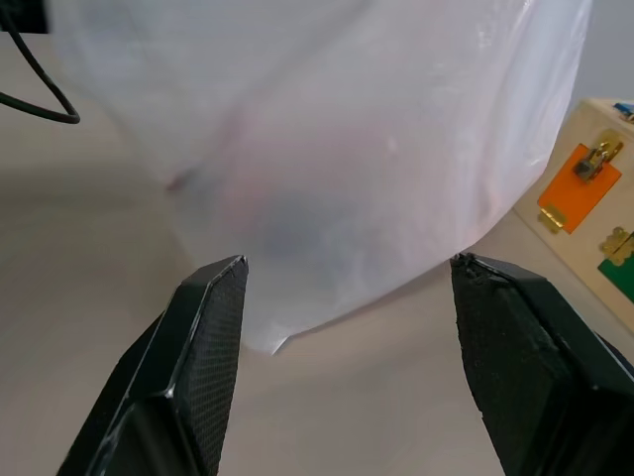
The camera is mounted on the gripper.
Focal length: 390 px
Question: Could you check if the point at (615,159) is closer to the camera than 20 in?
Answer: Yes

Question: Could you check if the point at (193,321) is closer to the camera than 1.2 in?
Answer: No

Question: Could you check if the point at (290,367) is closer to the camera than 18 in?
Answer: Yes

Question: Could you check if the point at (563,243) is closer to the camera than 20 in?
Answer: Yes

